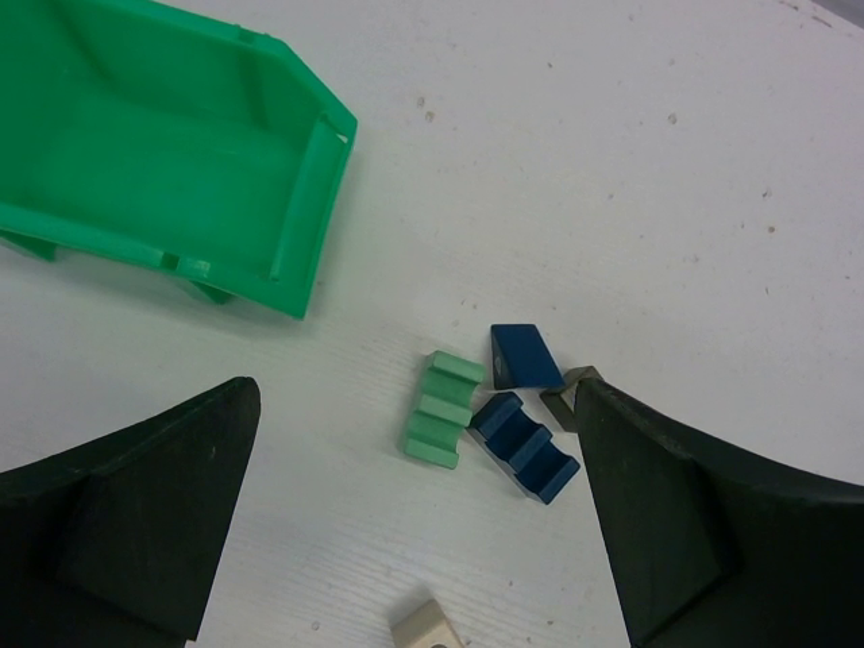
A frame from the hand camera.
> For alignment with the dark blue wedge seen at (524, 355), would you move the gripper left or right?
right
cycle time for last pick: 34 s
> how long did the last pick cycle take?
The last pick cycle took 34 s.
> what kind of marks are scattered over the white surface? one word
Specks
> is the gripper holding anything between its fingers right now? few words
No, nothing gripped
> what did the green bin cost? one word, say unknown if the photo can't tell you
Unknown
